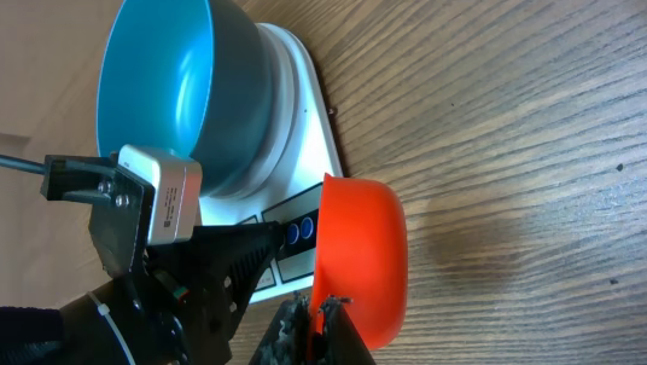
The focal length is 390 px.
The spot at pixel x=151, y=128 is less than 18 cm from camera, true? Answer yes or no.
No.
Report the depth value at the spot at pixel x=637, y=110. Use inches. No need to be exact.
It's roughly 7 in from the lens.
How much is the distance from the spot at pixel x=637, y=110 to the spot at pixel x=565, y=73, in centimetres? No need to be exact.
That's roughly 4 cm.
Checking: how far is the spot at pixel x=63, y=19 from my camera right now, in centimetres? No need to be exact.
Close to 56 cm.
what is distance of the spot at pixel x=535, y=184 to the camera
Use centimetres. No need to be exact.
20 cm, roughly.
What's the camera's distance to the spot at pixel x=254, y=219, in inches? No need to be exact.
Roughly 12 in from the viewpoint.
